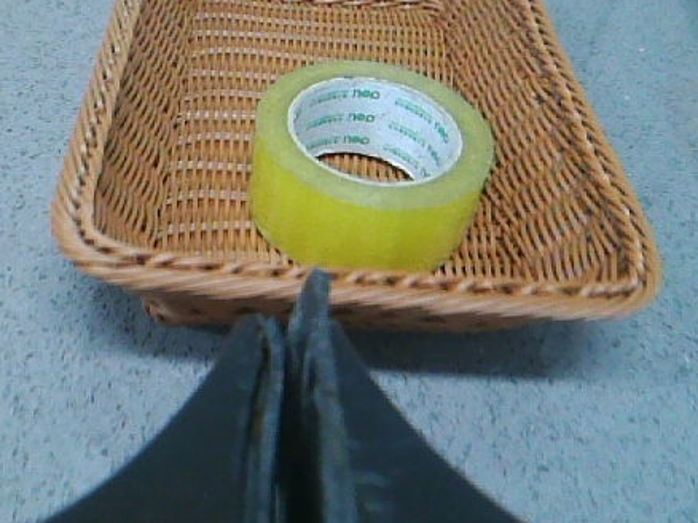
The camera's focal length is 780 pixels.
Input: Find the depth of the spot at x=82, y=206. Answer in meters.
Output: ~0.290 m
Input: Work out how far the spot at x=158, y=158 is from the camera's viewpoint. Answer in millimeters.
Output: ~389 mm
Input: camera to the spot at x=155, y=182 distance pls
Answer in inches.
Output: ~14.8 in
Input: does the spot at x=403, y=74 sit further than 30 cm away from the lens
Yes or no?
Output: Yes
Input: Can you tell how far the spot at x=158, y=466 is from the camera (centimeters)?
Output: ~7.7 cm
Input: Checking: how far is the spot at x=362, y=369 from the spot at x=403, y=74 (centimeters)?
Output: ~31.3 cm
